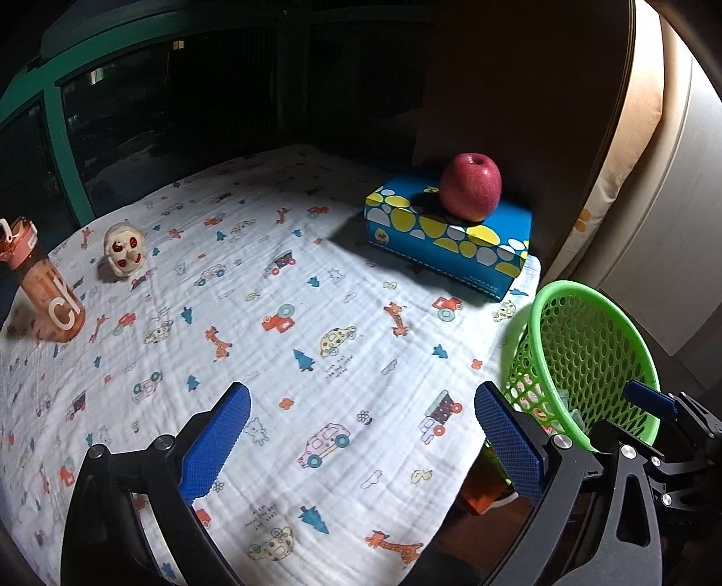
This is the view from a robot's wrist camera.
If I'm looking through this camera, how far away is the spot at pixel [247, 222]? I need it in metres. A rough figure will do. Answer in JSON. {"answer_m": 0.44}
How far is the blue spotted box at [451, 239] from me, looking through this camera? I need it in metres. A rough figure will do. Answer in JSON. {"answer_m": 0.32}
i need the depth for the small round toy at [124, 250]
I need it in metres. A rough figure will do. Answer in JSON. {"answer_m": 0.31}
What's nearer the camera in this picture, the red apple at [470, 186] or the patterned cloth at [271, 316]? Answer in JSON. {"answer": "red apple"}
I want to know how far the blue spotted box at [451, 239] is from the patterned cloth at [271, 316]. I need it in metres. A rough figure will do. Answer in JSON. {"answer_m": 0.24}
So how far away from us is the spot at pixel [314, 119] in this picture? I need it in metres. A rough figure will do. Answer in JSON. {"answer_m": 0.67}
Give me the range from the camera to the spot at pixel [474, 306]. I need it in metres. A rough figure will do. Answer in JSON. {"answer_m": 0.34}
